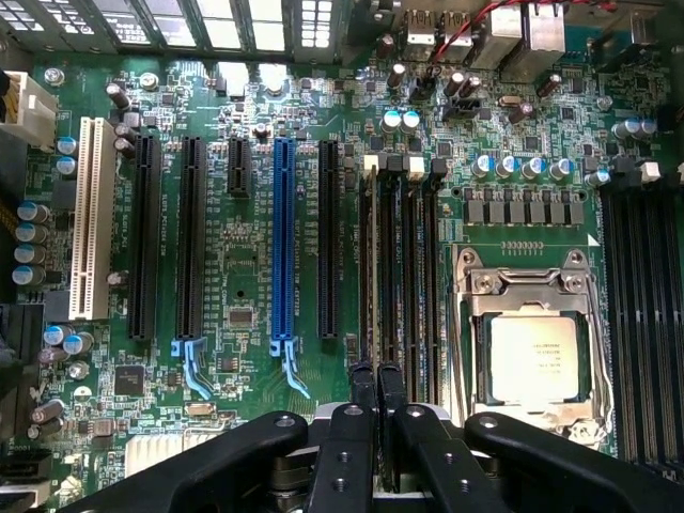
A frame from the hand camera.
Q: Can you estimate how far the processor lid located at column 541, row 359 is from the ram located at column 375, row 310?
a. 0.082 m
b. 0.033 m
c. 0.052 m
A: a. 0.082 m
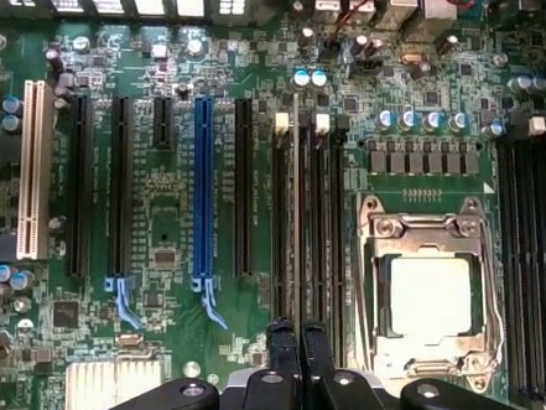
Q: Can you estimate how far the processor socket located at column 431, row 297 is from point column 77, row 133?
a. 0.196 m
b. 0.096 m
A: a. 0.196 m
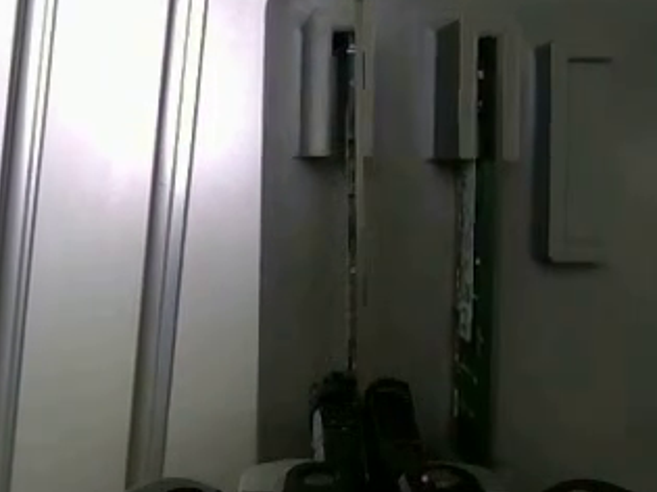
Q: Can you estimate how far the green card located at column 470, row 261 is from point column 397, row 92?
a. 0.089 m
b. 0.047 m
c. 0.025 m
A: b. 0.047 m
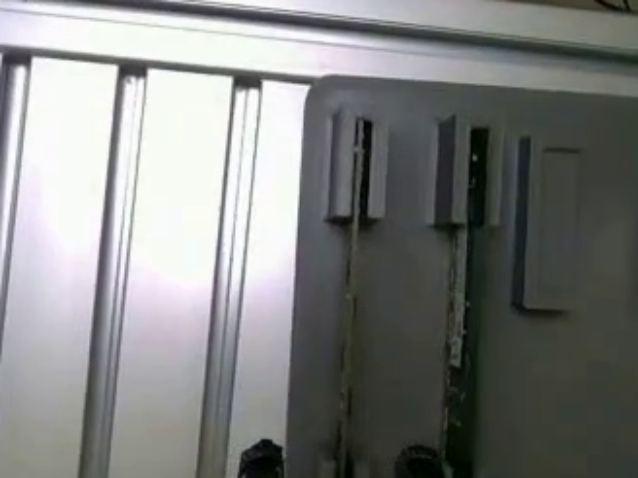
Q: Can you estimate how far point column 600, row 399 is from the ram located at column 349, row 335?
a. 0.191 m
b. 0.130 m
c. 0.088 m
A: c. 0.088 m
